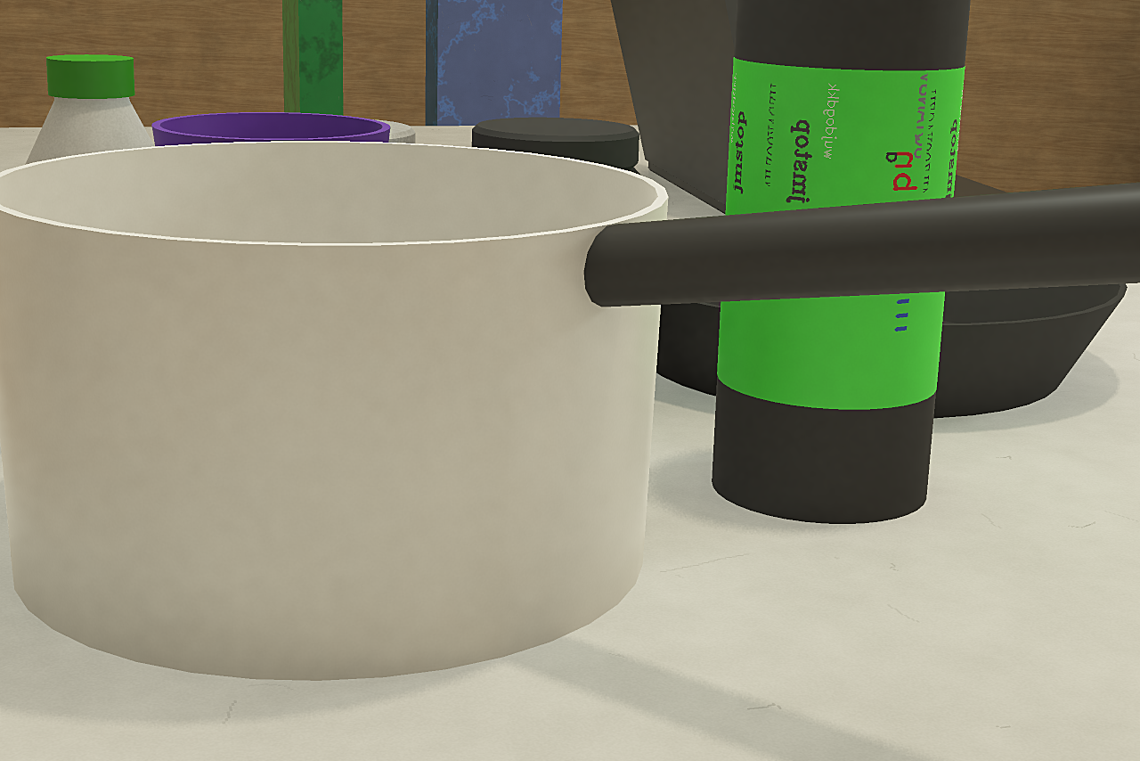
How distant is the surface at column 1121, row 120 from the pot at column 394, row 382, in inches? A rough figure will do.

134

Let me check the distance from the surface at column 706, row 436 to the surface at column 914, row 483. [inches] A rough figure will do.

4

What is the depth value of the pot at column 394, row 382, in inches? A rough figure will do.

16

